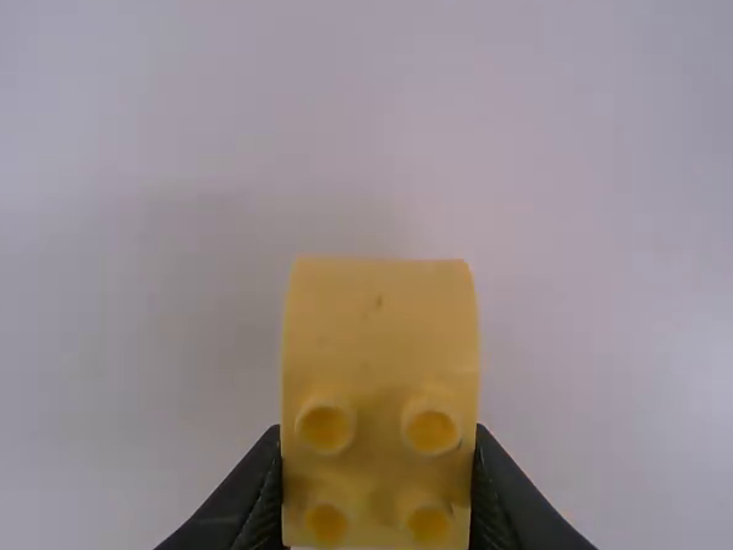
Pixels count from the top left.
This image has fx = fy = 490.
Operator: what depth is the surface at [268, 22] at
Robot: Depth: 5.3in.
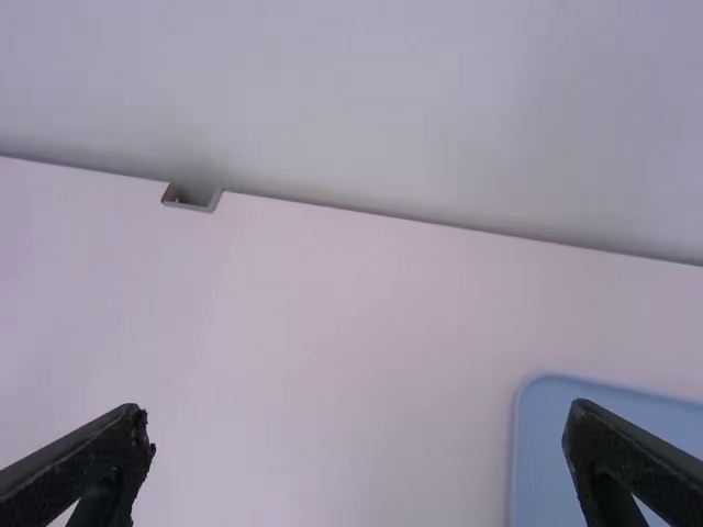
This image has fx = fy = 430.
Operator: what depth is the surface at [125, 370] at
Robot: Depth: 15.2in.
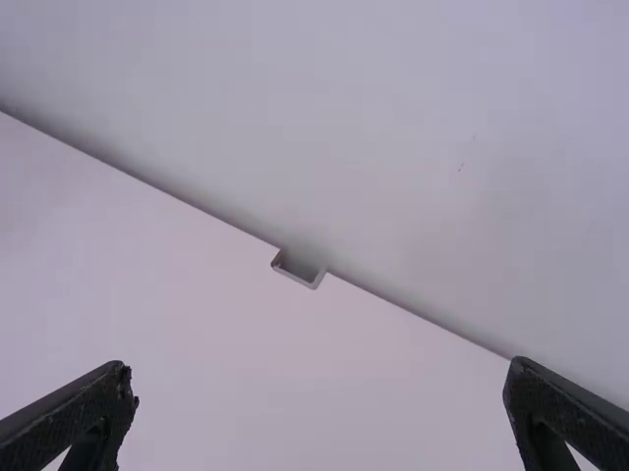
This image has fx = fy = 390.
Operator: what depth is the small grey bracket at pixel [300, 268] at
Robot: Depth: 20.0in.
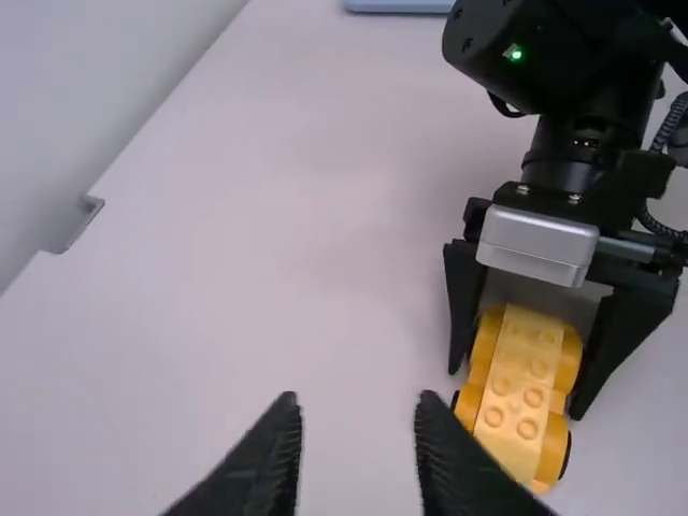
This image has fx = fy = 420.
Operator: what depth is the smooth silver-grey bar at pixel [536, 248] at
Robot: Depth: 6.8in.
